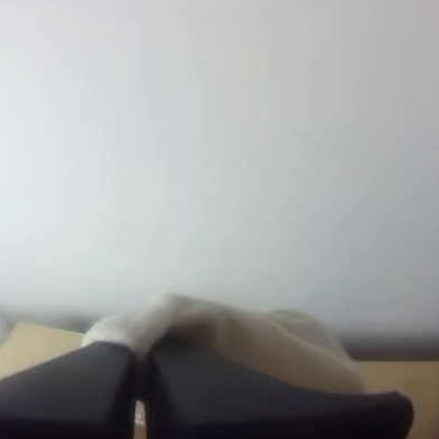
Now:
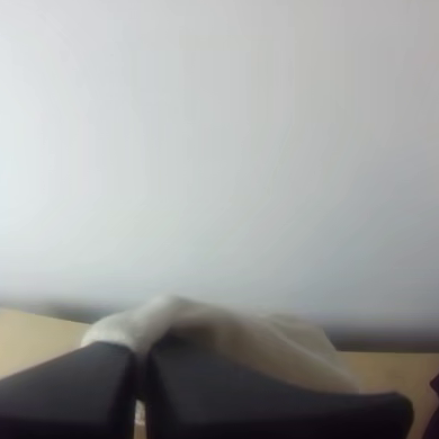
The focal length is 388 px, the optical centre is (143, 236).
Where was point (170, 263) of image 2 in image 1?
[190, 275]
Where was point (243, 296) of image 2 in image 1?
[263, 306]
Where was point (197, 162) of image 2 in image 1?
[216, 175]
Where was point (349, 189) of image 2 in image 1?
[368, 200]
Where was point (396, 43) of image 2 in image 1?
[413, 53]
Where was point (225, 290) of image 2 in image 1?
[245, 301]
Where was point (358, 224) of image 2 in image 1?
[377, 234]
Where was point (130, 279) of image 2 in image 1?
[149, 291]
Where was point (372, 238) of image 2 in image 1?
[390, 247]
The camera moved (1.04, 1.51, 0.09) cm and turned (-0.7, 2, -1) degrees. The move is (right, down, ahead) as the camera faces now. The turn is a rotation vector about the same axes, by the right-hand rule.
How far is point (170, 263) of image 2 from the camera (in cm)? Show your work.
In image 1: (190, 275)
Lens distortion: small
Corrected for the turn = (190, 275) rotated by (0.7, -2, 1) degrees = (176, 271)
Parallax in y = 271 - 263 = 8 px, too small to triangulate
Estimated depth: about 76.2 cm
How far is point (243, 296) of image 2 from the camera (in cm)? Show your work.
In image 1: (263, 306)
Lens distortion: too large to triangulate
Estimated depth: about 71.9 cm
